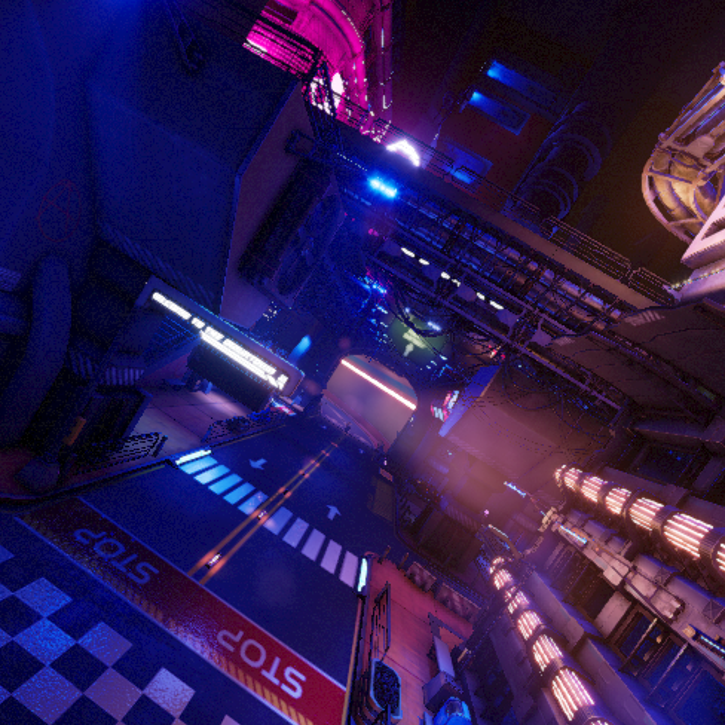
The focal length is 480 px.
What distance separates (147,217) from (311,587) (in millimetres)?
14685

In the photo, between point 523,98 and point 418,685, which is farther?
point 523,98

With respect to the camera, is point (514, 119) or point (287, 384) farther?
point (514, 119)

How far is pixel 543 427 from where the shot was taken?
30733 millimetres

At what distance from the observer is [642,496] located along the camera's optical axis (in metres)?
13.4

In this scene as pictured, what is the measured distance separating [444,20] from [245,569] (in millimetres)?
77200

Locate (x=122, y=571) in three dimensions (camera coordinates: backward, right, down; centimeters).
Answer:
(-1256, -679, 591)

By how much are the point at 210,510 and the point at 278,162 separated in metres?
13.8

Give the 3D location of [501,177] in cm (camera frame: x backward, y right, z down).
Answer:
(-7344, 1998, -2673)

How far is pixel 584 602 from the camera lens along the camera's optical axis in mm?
15148

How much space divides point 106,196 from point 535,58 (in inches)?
3373

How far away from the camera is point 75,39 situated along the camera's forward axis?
11.7 metres

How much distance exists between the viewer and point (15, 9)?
35.2ft

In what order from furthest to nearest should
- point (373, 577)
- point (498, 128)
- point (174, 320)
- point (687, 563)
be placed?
point (498, 128) → point (174, 320) → point (373, 577) → point (687, 563)

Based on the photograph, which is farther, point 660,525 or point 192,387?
point 192,387

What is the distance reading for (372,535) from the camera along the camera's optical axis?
29.5m

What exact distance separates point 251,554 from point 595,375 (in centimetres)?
1457

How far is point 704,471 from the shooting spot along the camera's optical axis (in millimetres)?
13814

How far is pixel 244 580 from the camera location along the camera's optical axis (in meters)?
15.9

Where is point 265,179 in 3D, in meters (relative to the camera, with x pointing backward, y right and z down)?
(-13.18, -2.71, -4.94)

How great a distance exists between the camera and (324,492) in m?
32.1

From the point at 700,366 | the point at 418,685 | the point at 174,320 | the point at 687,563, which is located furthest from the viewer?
the point at 174,320

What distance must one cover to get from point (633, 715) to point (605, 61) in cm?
7612
